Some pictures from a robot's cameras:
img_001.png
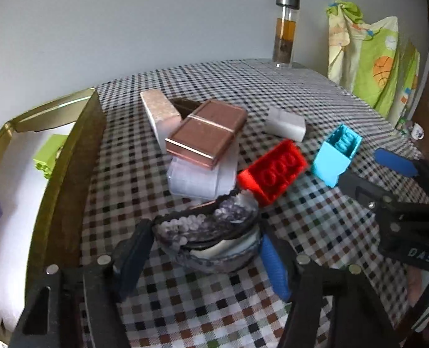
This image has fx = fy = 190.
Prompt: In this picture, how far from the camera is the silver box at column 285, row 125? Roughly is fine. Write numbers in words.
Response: Twenty centimetres

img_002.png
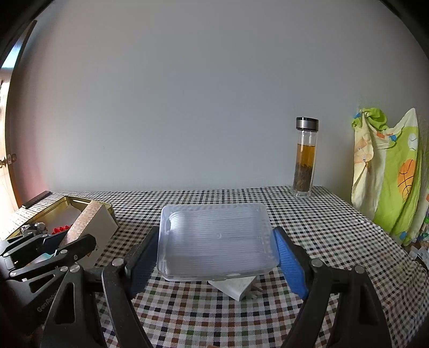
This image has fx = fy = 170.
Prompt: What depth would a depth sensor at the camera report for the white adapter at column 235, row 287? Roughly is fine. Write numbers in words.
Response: Fourteen centimetres

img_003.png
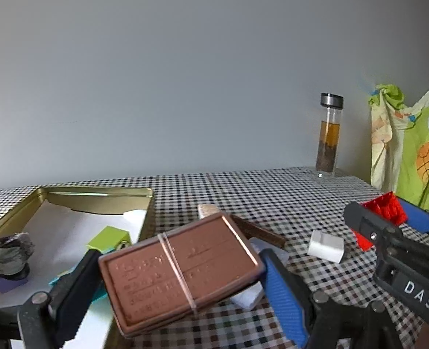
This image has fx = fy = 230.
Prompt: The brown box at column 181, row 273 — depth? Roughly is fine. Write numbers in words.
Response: Nine centimetres

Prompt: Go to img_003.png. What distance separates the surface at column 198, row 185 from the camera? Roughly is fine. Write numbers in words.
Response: Forty-five centimetres

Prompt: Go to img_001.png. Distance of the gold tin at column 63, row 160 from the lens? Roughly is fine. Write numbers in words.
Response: Eleven centimetres

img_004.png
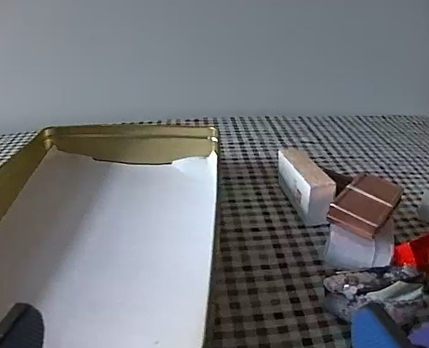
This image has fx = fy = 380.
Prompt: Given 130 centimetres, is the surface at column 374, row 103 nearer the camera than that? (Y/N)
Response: Y

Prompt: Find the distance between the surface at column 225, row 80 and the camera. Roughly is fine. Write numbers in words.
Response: Fifty-six centimetres

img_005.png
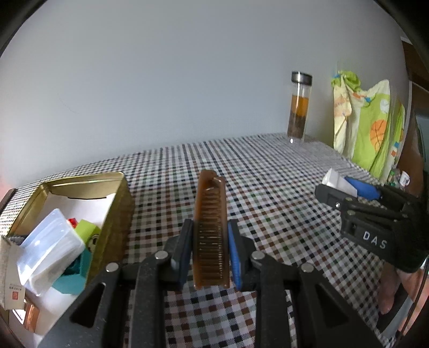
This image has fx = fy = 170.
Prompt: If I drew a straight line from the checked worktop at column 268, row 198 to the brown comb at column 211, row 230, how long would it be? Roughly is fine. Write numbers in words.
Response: Fifteen centimetres

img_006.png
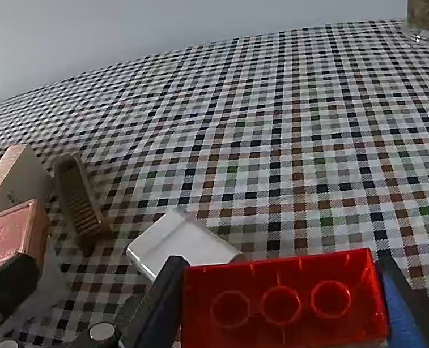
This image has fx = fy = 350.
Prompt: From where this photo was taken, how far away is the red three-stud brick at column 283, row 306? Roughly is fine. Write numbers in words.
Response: Ten centimetres

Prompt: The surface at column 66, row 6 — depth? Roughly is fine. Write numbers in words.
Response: Thirty-seven centimetres

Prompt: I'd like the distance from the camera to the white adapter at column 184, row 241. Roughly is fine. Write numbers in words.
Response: Fourteen centimetres

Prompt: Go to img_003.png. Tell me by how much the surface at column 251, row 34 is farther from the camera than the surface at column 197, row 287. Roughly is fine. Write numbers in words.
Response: Thirty-five centimetres

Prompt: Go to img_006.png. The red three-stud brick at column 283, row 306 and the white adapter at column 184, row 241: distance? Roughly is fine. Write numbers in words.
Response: Six centimetres

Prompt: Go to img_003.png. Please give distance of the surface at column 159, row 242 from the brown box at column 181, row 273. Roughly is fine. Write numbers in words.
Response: Two centimetres

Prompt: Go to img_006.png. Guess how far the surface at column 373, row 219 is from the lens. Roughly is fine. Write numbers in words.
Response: Fifteen centimetres

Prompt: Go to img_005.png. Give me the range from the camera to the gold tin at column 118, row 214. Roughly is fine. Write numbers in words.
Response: Sixteen centimetres

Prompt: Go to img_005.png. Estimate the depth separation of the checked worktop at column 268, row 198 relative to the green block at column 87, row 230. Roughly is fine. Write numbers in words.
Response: Ten centimetres

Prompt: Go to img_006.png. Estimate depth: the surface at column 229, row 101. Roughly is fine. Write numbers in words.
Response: Twenty-six centimetres

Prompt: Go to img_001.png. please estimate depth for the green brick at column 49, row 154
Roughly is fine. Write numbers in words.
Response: Thirteen centimetres

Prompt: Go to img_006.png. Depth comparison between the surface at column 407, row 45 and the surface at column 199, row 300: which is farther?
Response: The surface at column 407, row 45

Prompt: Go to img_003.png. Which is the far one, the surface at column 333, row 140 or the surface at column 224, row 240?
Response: The surface at column 333, row 140

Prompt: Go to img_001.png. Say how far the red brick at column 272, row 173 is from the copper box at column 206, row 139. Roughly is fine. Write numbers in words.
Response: Six centimetres

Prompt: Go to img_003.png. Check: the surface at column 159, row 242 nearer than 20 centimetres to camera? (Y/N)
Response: Y

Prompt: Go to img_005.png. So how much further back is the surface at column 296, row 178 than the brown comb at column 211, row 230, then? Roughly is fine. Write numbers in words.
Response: Seventeen centimetres

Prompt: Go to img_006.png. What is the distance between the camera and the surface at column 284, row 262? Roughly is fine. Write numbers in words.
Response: Eleven centimetres

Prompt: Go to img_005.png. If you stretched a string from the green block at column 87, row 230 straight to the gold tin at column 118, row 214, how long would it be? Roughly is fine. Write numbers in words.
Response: Four centimetres

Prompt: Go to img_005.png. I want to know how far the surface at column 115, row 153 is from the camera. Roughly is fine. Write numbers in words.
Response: Thirty-seven centimetres

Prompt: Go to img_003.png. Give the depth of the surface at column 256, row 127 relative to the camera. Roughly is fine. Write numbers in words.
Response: Fifty-two centimetres

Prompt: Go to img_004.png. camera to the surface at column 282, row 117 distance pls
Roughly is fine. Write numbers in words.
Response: Fifty-nine centimetres

